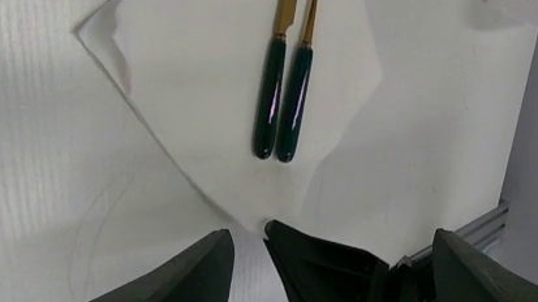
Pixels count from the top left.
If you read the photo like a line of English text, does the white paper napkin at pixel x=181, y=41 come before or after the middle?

Before

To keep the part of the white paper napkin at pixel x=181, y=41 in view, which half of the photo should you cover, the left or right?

Right

